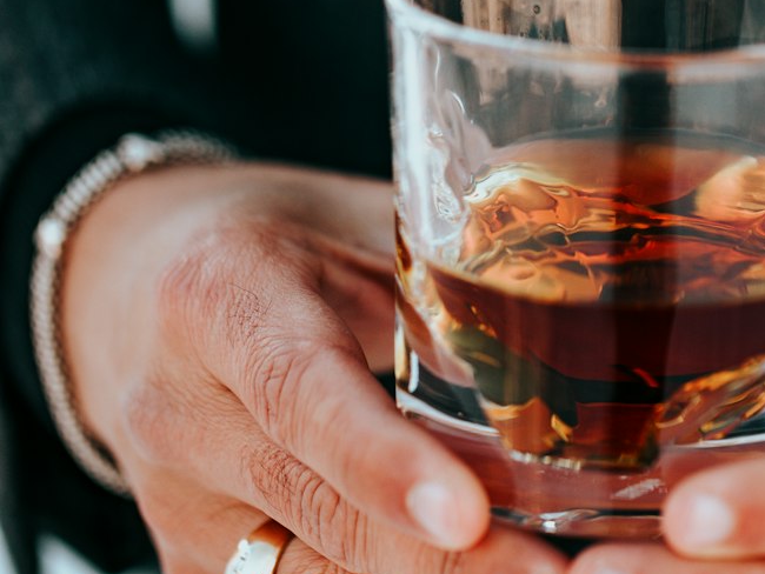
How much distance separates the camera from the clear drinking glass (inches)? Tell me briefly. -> The clear drinking glass is at a depth of 12.5 in.
